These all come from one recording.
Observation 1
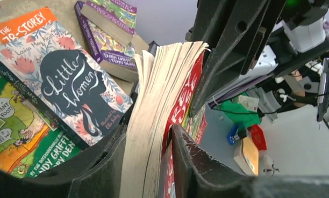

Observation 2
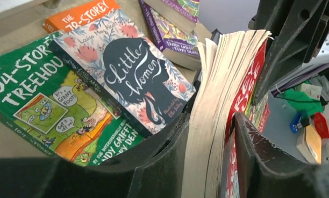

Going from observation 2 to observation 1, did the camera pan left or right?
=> Right
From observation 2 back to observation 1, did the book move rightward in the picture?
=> No
